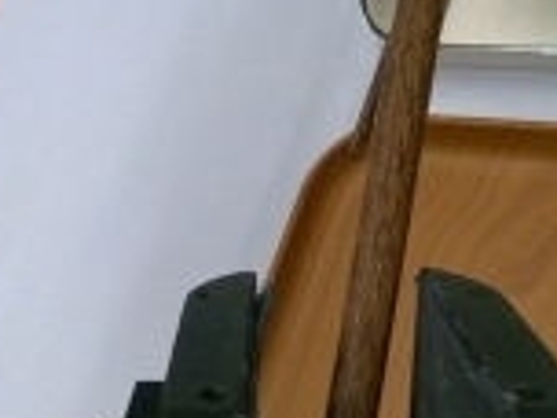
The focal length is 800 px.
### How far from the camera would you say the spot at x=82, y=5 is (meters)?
0.40 m

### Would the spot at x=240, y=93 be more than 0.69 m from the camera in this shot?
no

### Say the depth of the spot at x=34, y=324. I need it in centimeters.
31 cm

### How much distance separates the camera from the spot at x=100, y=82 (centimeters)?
36 cm

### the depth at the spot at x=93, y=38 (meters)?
0.38 m

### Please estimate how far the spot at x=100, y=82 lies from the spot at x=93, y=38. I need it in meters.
0.03 m

